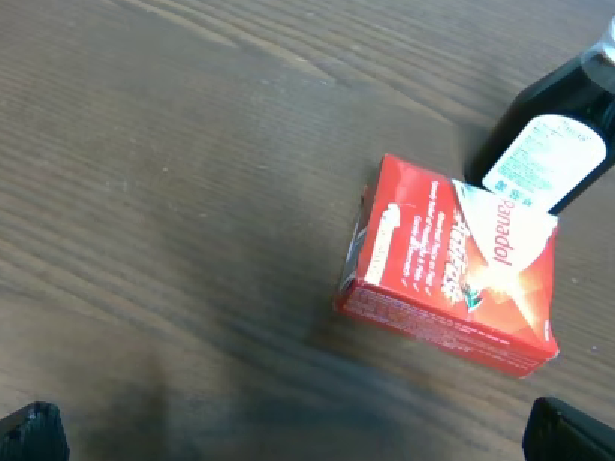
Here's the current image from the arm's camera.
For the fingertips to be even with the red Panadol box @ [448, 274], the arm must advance 10.1 cm.
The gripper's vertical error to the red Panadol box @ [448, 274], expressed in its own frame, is 2.1 cm down.
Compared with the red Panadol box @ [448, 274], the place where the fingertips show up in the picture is lower.
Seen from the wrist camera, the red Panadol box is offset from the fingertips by 6.7 cm to the right.
